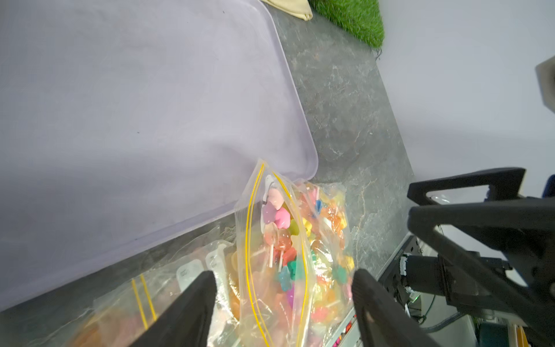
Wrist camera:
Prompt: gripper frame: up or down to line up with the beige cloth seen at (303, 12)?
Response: up

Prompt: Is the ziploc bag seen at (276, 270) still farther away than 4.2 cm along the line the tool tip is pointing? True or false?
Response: true

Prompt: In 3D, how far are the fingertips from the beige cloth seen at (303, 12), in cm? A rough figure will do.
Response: 44 cm

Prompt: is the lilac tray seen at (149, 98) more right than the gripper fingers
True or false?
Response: false

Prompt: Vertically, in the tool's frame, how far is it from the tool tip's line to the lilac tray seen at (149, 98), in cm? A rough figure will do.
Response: 6 cm up

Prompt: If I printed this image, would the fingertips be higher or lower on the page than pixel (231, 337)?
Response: higher

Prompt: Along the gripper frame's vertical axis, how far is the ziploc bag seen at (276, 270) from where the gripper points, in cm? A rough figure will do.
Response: 8 cm down

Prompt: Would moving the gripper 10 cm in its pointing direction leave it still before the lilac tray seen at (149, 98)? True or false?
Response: true

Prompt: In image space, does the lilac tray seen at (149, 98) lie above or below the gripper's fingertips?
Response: above

